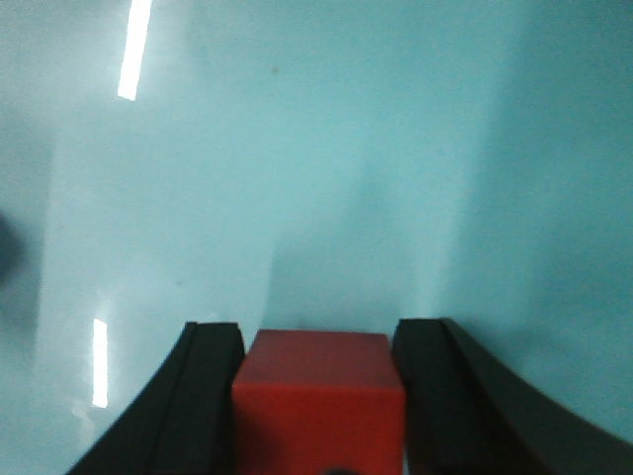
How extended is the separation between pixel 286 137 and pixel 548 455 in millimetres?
98

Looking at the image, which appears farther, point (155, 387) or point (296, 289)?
point (296, 289)

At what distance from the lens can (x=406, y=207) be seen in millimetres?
135

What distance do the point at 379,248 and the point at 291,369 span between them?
48 millimetres

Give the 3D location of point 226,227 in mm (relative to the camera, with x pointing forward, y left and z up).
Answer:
(143, 26, -2)

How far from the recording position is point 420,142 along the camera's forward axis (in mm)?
132

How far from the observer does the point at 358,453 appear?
0.308 feet

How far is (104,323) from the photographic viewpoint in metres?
0.15

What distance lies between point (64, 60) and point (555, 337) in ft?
0.52

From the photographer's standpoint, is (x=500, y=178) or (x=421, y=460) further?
(x=500, y=178)

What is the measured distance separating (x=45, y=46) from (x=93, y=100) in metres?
0.02

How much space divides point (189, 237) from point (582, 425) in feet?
0.35

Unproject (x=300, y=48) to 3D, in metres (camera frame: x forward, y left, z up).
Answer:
(0.133, 0.004, 0.047)

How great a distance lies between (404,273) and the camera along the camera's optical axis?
0.452 feet

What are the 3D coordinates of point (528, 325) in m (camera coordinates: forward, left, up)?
(0.135, -0.058, -0.028)

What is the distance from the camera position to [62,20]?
140mm

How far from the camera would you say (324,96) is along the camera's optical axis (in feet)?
0.44

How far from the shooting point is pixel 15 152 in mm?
148

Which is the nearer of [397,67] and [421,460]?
[421,460]

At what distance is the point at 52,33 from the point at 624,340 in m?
0.18

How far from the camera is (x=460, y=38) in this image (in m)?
0.13
